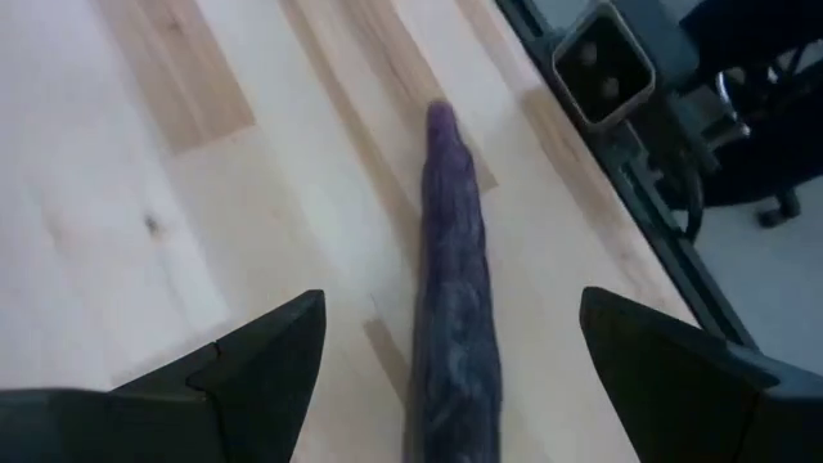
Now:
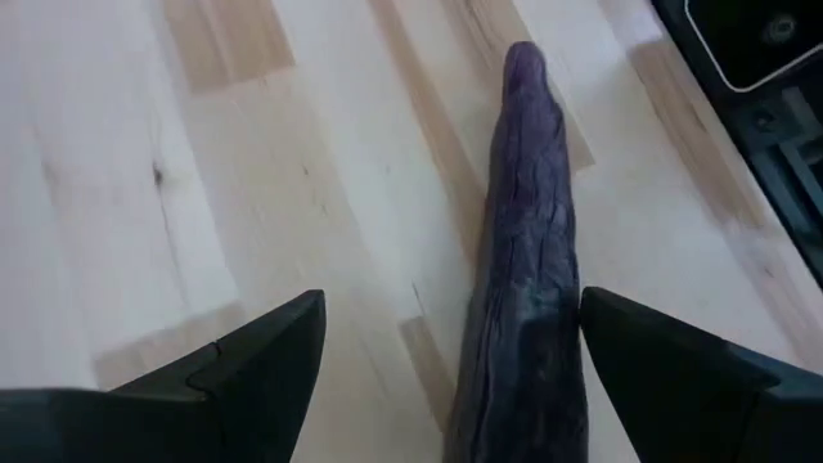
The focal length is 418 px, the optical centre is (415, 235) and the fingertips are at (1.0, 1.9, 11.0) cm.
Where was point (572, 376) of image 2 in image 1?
[489, 344]
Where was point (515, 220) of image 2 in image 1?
[442, 235]
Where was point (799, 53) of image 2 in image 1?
[626, 98]
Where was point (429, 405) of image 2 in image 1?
[390, 382]
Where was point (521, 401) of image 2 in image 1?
[455, 367]
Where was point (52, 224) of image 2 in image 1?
[59, 271]
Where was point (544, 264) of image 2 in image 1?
[464, 266]
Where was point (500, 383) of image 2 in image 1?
[440, 356]
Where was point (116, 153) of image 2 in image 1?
[111, 209]
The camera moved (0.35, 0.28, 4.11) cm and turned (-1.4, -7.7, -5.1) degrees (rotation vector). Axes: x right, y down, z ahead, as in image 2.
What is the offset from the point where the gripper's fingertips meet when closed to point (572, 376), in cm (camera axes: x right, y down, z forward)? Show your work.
In image 1: (489, 344)
Lens distortion: small
With the camera's turn undone = (489, 344) rotated by (1.4, 7.7, 5.1) degrees = (538, 345)
Disparity in x = 538 - 572 = -34 px
Pixels from centre = 538 - 415 = 123 px
Depth = (focal length · move right - pixels from centre · move ahead) / disparity = (418 · 0.35 - 123 · 4.11) / (-34) = (146.3 - 505.53) / (-34) = -359.23 / (-34) = 10.6 cm
Right of the camera = (x - centre x) · depth / focal length = (572 - 415) · 10.6 / 418 = 4.0 cm
Down from the camera = (y - centre y) · depth / focal length = (376 - 235) · 10.6 / 418 = 3.6 cm
From the fingertips = (right, down, depth) - fingertips = (4.0, 3.6, 10.6) - (1.0, 1.9, 11.0) = (3.0, 1.7, -0.4) cm
Would closing now pinch that exact spot? maybe
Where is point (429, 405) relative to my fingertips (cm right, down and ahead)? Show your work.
In image 1: (390, 382)
Lens distortion: small
With the camera's turn undone = (390, 382) rotated by (1.4, 7.7, 5.1) degrees = (434, 370)
Disparity in y = 370 - 405 = -35 px
Pixels from centre = 370 - 235 = 135 px
Depth = (focal length · move down - pixels from centre · move ahead) / disparity = (418 · 0.28 - 135 · 4.11) / (-35) = (117.04 - 554.85) / (-35) = -437.81 / (-35) = 12.5 cm
Right of the camera = (x - centre x) · depth / focal length = (429 - 415) · 12.5 / 418 = 0.4 cm
Down from the camera = (y - centre y) · depth / focal length = (405 - 235) · 12.5 / 418 = 5.1 cm
From the fingertips = (right, down, depth) - fingertips = (0.4, 5.1, 12.5) - (1.0, 1.9, 11.0) = (-0.6, 3.2, 1.5) cm
Would closing now pinch that exact spot? no
